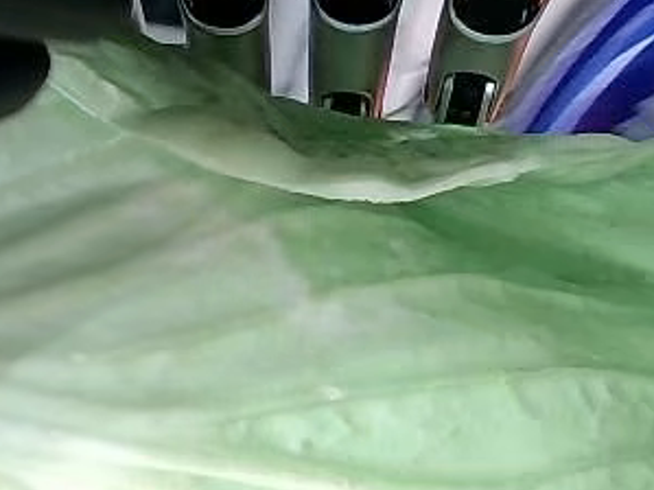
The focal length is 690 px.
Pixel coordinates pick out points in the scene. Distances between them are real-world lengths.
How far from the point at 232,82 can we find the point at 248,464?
53 mm

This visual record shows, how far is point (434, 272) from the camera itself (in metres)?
0.09

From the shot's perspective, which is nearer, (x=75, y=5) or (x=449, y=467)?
(x=75, y=5)

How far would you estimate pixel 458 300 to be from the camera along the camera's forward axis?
0.09 meters

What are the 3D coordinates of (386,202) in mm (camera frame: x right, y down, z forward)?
(8, -5, 93)

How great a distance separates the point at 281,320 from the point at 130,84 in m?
0.04

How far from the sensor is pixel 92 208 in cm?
9.0

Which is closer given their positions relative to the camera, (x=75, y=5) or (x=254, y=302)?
(x=75, y=5)

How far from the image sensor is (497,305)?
94 millimetres

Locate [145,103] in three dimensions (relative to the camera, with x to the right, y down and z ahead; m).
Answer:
(-0.023, -0.018, 0.093)

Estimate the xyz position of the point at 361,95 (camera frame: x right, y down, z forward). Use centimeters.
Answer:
(0.7, -2.9, 14.4)

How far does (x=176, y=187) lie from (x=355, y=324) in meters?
0.03

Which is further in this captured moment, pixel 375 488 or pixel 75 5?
pixel 375 488

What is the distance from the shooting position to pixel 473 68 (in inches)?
5.01

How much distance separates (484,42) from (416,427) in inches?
2.50

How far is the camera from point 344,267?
9.1 centimetres

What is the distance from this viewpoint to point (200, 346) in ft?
0.29

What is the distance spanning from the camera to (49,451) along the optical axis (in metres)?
0.09

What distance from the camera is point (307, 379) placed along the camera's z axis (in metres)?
0.09

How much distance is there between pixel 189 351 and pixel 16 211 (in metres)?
0.03
